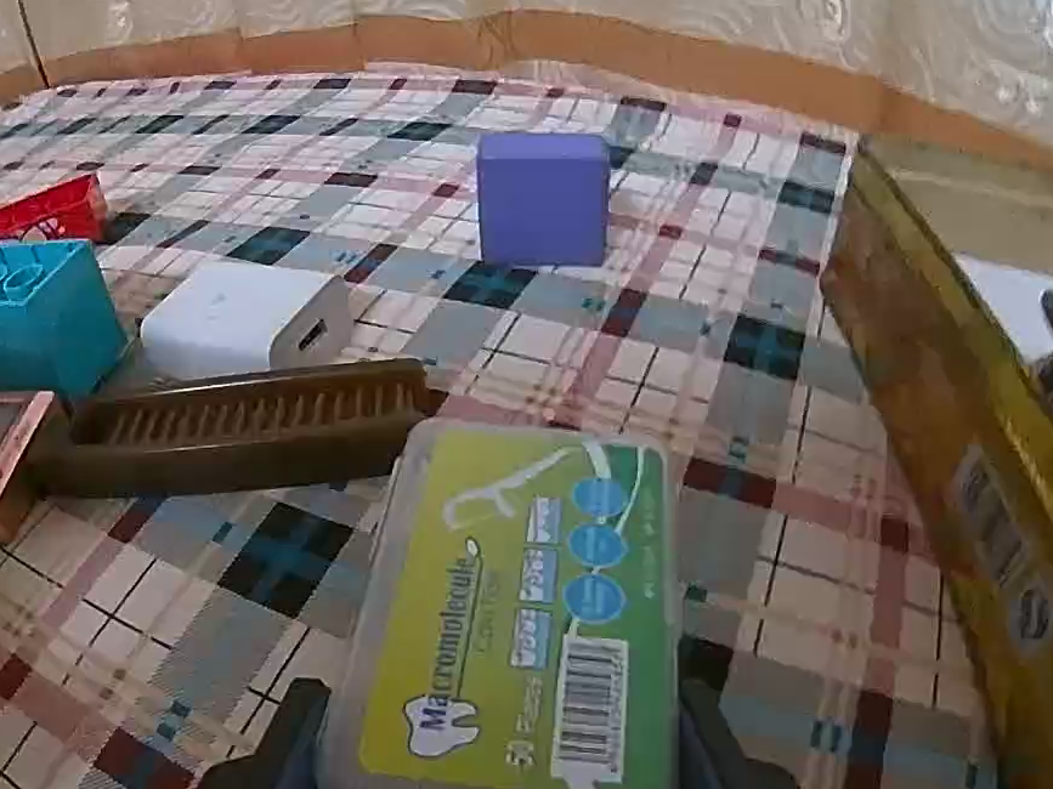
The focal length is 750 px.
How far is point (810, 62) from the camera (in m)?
0.280
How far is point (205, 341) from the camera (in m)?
0.177
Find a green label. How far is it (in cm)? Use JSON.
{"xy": [521, 667], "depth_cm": 10.7}
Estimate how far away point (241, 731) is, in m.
0.130
